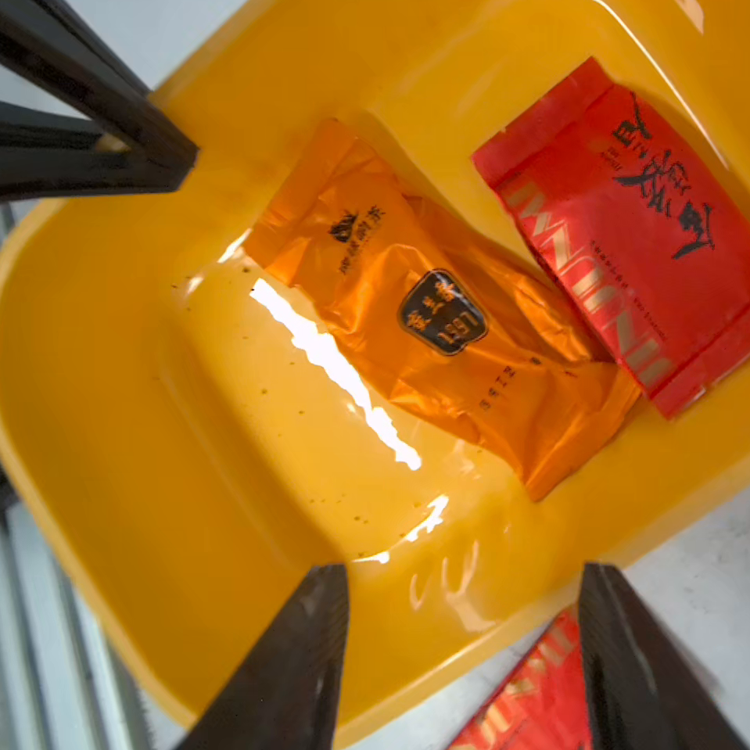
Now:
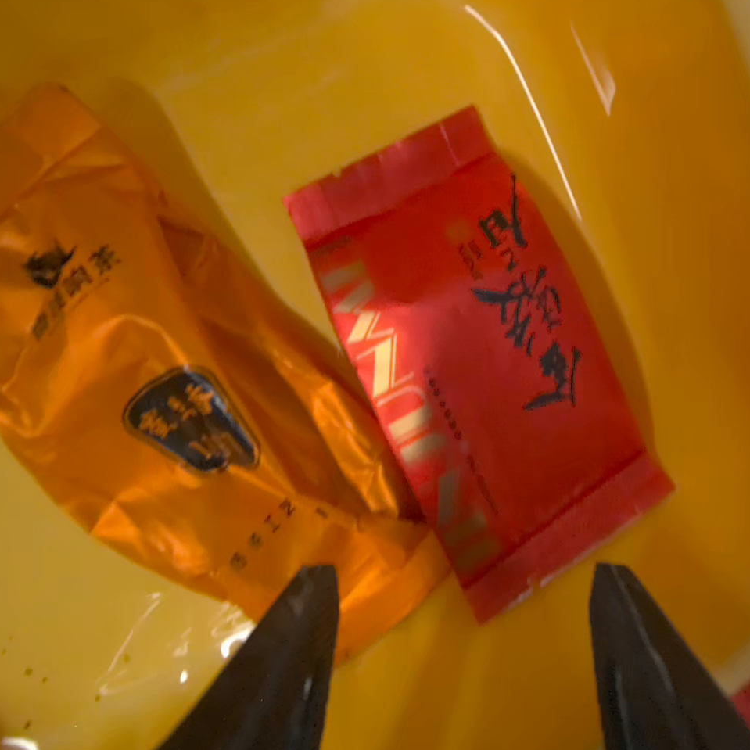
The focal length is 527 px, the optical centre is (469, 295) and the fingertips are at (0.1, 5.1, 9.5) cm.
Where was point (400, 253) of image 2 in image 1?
[558, 169]
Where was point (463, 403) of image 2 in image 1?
[624, 260]
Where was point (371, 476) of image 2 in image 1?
[565, 338]
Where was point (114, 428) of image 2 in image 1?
[394, 325]
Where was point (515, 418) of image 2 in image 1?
[667, 265]
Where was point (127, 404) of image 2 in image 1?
[400, 307]
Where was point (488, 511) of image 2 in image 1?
[658, 338]
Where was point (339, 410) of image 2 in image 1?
[532, 295]
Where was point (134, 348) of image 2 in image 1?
[400, 265]
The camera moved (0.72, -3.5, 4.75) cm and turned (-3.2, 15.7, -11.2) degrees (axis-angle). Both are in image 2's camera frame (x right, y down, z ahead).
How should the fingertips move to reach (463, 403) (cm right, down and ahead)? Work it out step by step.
In image 1: (624, 260)
Lens distortion: small, but non-square pixels can throw off triangulation
Depth ≈ 11.9 cm
Right of the camera = (x − centre x) × depth ÷ focal length = (463 − 469) × 11.9 ÷ 527 = -0.1 cm
Down from the camera = (y − centre y) × depth ÷ focal length = (403 − 295) × 11.9 ÷ 527 = 2.4 cm
From the fingertips = (right, down, depth) − fingertips = (-0.1, 2.4, 11.9) − (0.1, 5.1, 9.5) = (-0.2, -2.7, 2.4) cm
Between the fingers? no
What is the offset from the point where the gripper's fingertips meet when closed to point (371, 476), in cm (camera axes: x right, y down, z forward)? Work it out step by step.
In image 1: (565, 338)
Lens distortion: small
Corrected for the turn = (565, 338) rotated by (3.2, -15.7, 11.2) degrees = (413, 312)
Parallax in y = 312 − 476 = -164 px
Pixels from centre = 312 − 295 = 17 px
Depth = (focal length × move down − pixels from centre × move ahead) ÷ parallax = (527 × (-3.5) − 17 × 4.75) ÷ (-164) = (-1844.5 − 80.75) ÷ (-164) = -1925.25 ÷ (-164) = 11.7 cm
Right of the camera ≈ -2.2 cm
Down from the camera ≈ 3.8 cm
From the fingertips = (right, down, depth) − fingertips = (-2.2, 3.8, 11.7) − (0.1, 5.1, 9.5) = (-2.3, -1.3, 2.2) cm
Between the fingers? no
